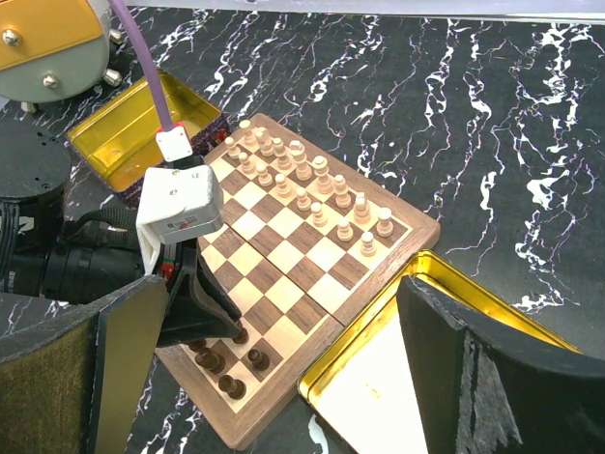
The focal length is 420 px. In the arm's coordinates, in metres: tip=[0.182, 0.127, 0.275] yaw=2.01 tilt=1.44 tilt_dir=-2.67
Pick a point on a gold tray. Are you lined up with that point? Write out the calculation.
Gold tray: pixel (355, 383)
Spot straight below the gripper: (356, 411)
Offset right in the image ≈ 0.000 m
Offset up in the image ≈ 0.023 m
Image right, in the arm's axes = (cos(yaw), sin(yaw)) = (cos(2.01), sin(2.01)) = (-0.425, 0.905)
Image up, in the arm's axes = (-sin(yaw), cos(yaw)) = (-0.905, -0.425)
Move = offset right · image right + offset up · image up = 0.000 · (-0.425, 0.905) + 0.023 · (-0.905, -0.425) = (-0.021, -0.010) m
New position = tip + move = (0.182, 0.127) + (-0.021, -0.010) = (0.161, 0.117) m
Distance to move = √((-0.021)² + (-0.010)²) = 0.023 m
Lined up (within 0.02 m)? 0.023 ≥ 0.02, so no
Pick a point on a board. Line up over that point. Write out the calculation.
Board: pixel (301, 280)
Spot straight below the gripper: (356, 411)
Offset right in the image ≈ -0.044 m
Offset up in the image ≈ 0.120 m
Image right, in the arm's axes = (cos(yaw), sin(yaw)) = (cos(2.01), sin(2.01)) = (-0.425, 0.905)
Image up, in the arm's axes = (-sin(yaw), cos(yaw)) = (-0.905, -0.425)
Move = offset right · image right + offset up · image up = -0.044 · (-0.425, 0.905) + 0.120 · (-0.905, -0.425) = (-0.090, -0.091) m
New position = tip + move = (0.182, 0.127) + (-0.090, -0.091) = (0.092, 0.036) m
Distance to move = √((-0.090)² + (-0.091)²) = 0.128 m
Already lined up (within 0.02 m)? 0.128 ≥ 0.02, so no
